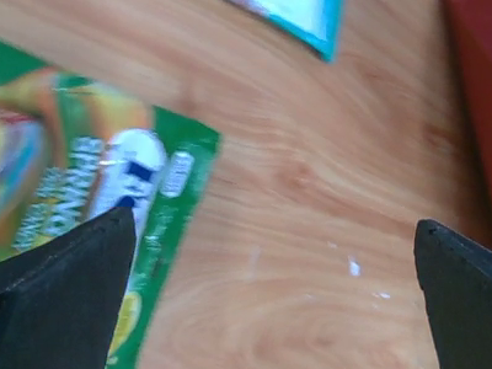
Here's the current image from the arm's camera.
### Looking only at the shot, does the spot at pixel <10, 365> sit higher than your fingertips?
No.

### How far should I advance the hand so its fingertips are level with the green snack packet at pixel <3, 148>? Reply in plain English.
Counting only the direction the gripper points, the green snack packet at pixel <3, 148> is ahead of the jaw tips by 1.6 inches.

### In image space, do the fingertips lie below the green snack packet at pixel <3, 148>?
Yes.

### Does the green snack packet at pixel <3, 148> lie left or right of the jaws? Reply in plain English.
To center on the green snack packet at pixel <3, 148>, the arm must translate left.

